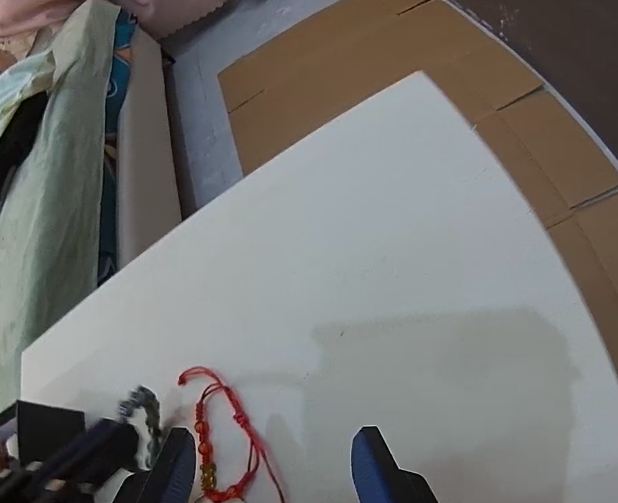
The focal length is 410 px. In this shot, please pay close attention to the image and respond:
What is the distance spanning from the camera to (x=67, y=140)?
611 millimetres

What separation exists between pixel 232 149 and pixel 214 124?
0.153 metres

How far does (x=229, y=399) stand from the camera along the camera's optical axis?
0.199 metres

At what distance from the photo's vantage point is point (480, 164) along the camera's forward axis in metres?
0.183

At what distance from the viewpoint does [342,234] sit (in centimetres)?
20.8

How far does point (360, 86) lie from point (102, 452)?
35.87 inches

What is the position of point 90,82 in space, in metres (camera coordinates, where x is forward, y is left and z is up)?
(0.775, 0.469, 0.408)

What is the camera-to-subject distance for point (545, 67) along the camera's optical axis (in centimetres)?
64.3

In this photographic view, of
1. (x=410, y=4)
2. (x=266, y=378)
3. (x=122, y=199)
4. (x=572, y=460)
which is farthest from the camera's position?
(x=410, y=4)

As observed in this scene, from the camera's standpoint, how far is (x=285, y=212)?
9.16 inches

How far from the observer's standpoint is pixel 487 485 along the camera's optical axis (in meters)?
0.127

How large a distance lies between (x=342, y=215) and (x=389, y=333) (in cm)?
6.8

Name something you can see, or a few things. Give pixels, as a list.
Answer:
- grey-blue bracelet (147, 403)
- red cord bracelet (230, 449)

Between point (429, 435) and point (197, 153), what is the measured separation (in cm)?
106.5

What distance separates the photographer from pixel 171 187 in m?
0.869

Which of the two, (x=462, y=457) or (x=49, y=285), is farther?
(x=49, y=285)

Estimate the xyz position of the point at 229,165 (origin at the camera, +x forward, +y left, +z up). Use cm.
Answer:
(99.6, 19.2, 21.9)

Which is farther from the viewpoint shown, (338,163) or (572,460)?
(338,163)
